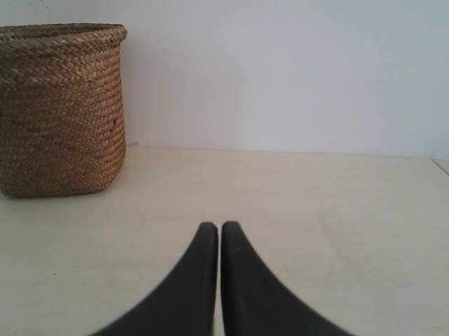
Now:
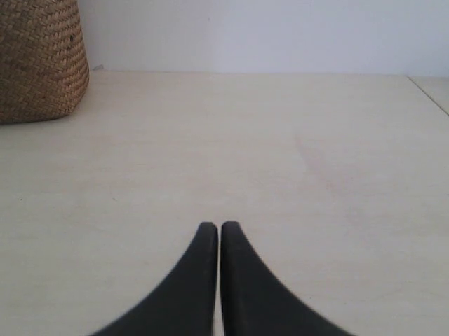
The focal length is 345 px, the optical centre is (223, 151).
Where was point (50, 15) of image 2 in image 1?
[98, 102]
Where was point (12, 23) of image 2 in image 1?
[65, 110]
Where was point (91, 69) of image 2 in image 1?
[128, 146]
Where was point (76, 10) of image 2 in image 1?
[120, 97]
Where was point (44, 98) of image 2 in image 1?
[85, 174]
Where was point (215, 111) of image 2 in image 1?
[241, 189]
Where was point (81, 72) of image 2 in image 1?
[120, 150]
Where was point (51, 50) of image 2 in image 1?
[96, 132]
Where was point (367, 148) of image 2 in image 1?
[394, 233]
